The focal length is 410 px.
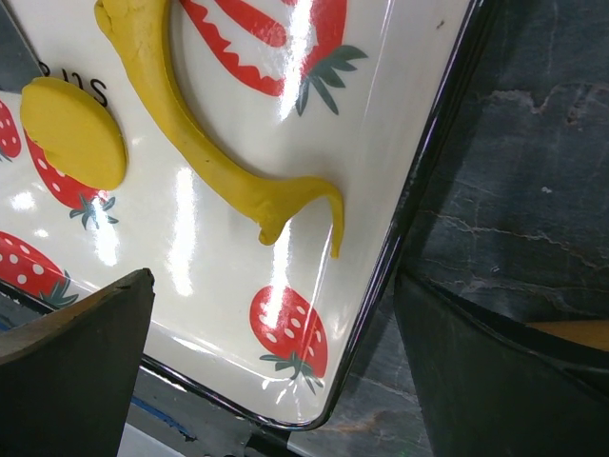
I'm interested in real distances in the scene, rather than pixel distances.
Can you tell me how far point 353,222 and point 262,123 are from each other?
4.5 cm

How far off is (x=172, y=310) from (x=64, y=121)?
0.368 ft

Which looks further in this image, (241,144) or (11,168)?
(11,168)

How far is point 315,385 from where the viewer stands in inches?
7.74

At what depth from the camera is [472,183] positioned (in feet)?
0.407

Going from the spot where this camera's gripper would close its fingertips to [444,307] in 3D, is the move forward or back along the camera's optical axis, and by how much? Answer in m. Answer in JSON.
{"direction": "back", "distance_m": 0.042}

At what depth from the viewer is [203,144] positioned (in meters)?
0.144

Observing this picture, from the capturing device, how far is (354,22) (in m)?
0.107

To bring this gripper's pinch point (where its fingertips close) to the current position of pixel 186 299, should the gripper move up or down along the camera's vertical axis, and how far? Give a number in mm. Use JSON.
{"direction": "down", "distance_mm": 20}

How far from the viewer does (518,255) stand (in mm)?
131

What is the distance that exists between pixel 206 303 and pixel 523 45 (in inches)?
6.67

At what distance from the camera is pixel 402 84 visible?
4.24 inches

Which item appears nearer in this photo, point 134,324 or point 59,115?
point 134,324

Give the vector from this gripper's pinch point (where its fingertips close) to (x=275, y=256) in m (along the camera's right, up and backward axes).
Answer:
(-0.001, 0.006, -0.020)

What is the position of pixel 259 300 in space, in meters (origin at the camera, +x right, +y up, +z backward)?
(-0.021, -0.033, -0.190)

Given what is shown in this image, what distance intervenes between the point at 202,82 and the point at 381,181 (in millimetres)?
67

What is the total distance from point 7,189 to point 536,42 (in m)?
0.260

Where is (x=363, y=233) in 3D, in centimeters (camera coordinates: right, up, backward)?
(2.0, -0.2, -14.2)

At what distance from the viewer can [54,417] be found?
80 millimetres

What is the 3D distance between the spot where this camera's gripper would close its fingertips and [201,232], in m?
0.048

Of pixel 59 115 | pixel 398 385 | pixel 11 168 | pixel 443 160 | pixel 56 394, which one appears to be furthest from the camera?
pixel 11 168

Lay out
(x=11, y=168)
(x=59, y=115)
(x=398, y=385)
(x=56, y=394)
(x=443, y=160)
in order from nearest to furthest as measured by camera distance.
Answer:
(x=56, y=394) < (x=443, y=160) < (x=59, y=115) < (x=398, y=385) < (x=11, y=168)

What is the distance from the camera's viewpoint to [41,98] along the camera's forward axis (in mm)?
162

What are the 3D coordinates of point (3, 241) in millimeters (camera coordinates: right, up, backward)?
(-204, -9, -263)

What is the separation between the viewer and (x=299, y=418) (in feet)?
0.686

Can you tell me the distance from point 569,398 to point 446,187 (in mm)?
75

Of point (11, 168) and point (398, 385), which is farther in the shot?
point (11, 168)
